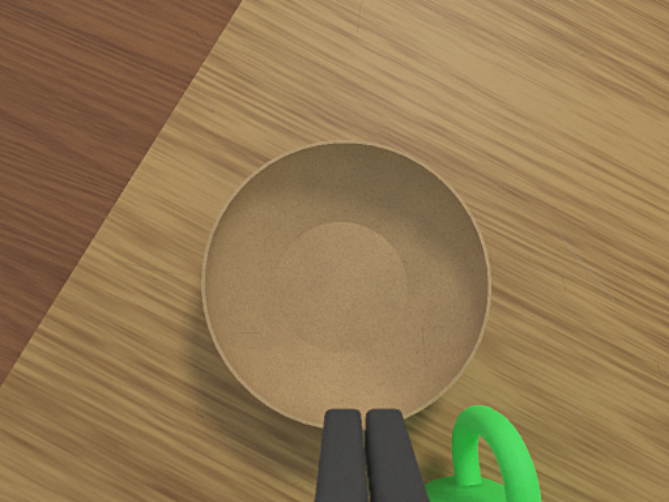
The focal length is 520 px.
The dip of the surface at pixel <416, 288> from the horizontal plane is 29°.
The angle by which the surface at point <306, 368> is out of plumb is 56°.
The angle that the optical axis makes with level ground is 79°.
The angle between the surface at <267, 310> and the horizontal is 30°.
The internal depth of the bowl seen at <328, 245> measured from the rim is 31 mm.
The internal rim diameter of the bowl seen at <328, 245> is 110 mm.
